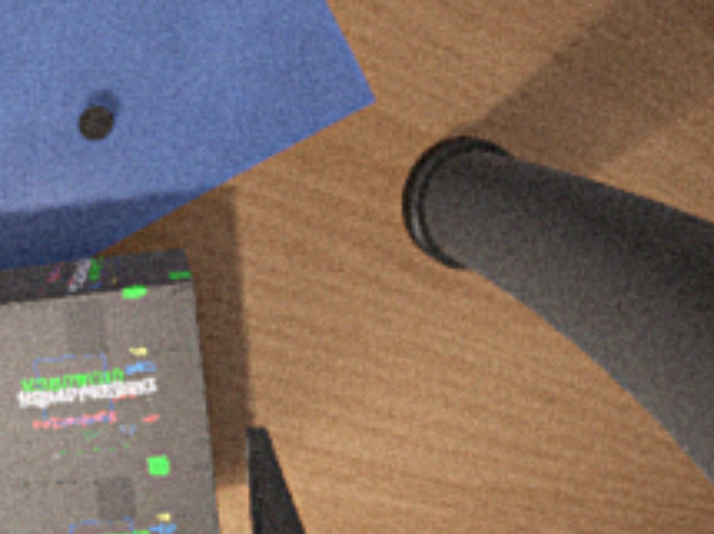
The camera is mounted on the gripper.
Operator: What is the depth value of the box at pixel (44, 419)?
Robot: 342 mm.
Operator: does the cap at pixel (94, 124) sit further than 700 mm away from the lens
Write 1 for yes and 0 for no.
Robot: 0
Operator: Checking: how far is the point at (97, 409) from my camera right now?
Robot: 349 mm.
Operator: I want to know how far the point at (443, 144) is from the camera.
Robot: 450 mm.
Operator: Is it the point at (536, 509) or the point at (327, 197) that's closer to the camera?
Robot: The point at (327, 197).
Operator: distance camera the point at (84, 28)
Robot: 373 mm.
